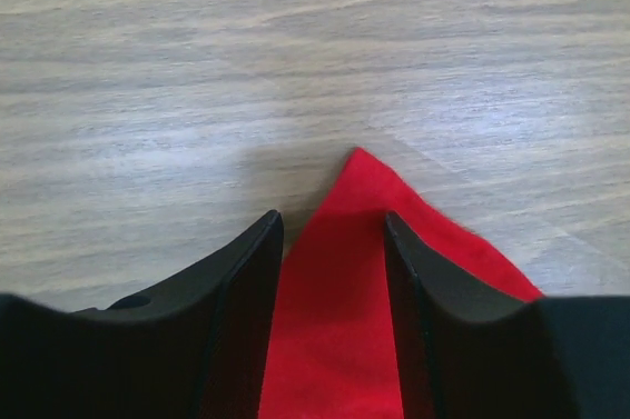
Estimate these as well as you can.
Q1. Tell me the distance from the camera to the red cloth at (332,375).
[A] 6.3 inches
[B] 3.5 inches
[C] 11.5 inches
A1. A

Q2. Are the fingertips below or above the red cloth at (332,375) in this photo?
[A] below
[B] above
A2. B

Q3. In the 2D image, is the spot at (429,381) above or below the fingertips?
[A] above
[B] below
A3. B

